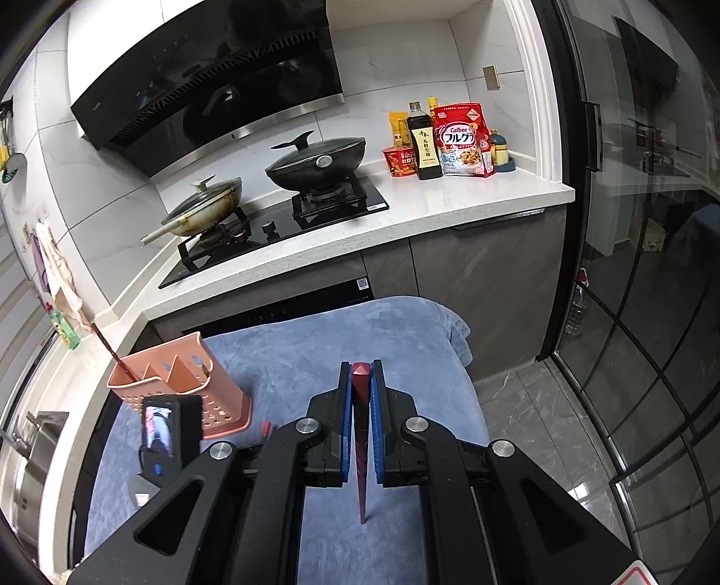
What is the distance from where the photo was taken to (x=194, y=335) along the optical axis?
0.997 ft

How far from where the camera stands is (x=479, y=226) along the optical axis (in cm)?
63.9

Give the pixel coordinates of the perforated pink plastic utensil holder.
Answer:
[188,386]

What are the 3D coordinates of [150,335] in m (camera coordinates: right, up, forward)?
(-0.651, -0.100, 0.676)

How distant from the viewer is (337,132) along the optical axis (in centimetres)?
96.4

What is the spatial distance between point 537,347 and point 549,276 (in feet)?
1.276

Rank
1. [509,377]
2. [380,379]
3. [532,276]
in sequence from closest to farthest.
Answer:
1. [380,379]
2. [532,276]
3. [509,377]

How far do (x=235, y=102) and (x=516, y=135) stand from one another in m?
0.991

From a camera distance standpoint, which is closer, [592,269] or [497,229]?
[497,229]

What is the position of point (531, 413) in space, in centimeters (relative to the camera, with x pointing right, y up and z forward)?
(68.7, -45.1, 91.5)

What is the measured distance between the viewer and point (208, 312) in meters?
0.693

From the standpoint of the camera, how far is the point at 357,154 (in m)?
0.723

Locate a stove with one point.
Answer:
[278, 225]

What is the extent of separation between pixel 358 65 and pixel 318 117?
0.279 m

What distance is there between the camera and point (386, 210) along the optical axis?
686mm

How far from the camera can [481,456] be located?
2.58 inches

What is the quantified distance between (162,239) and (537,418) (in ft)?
5.741

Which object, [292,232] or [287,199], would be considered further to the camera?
[287,199]

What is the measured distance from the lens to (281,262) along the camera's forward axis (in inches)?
24.79
